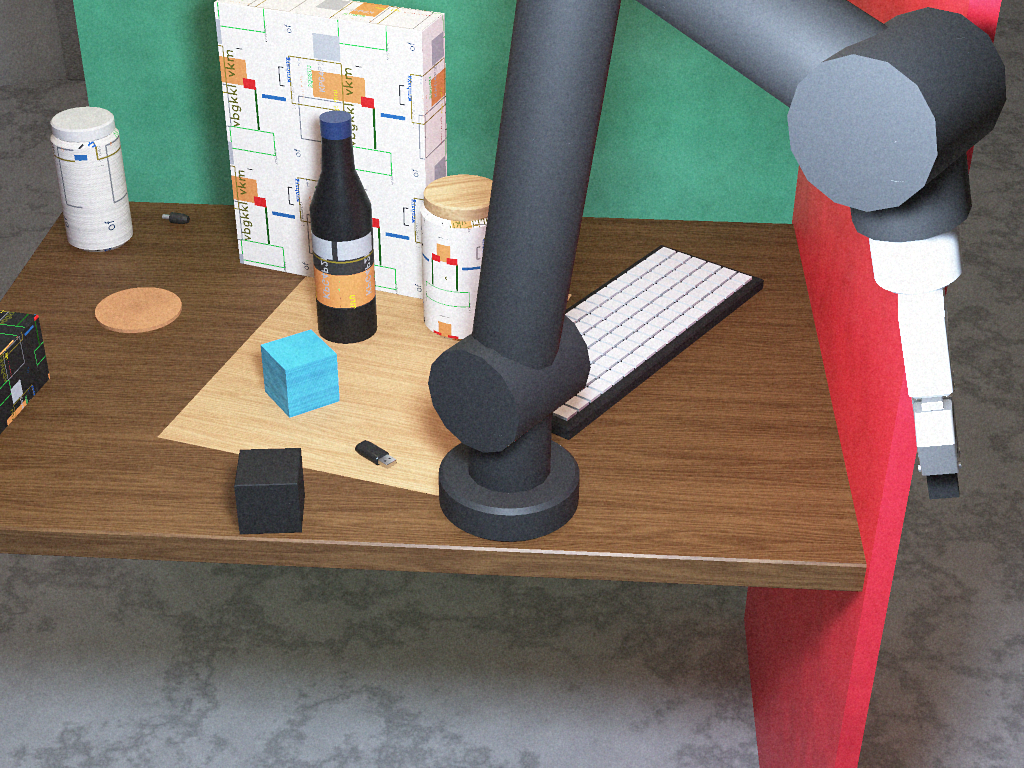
1. How far back from the lens is the bottle at column 342, row 239? Measure in metres. Leave out the unit.
1.45
2. How far back from the lens is the cube at column 270, row 491? Measure in metres. Leave out the unit.
1.24
3. How far back from the lens is the keyboard at column 646, row 325? Measure in metres. Leave out the unit.
1.52
4. How far back from the lens is the coaster at column 138, row 310? Measure in metres. Leave out the unit.
1.56
5. How far back from the lens is the spot at pixel column 602, row 204? Measure in metres. Leave out the unit.
1.91
6. How far back from the lens is the spot at pixel column 470, row 328? Measure in metres. Leave out the unit.
1.51
7. Give me the range from the camera to the spot at pixel column 263, row 245. Measure in metres. Leave out the unit.
1.63
8. Need the farther of the spot at pixel column 505, row 6 and the spot at pixel column 165, row 321 from the camera.
spot at pixel column 505, row 6
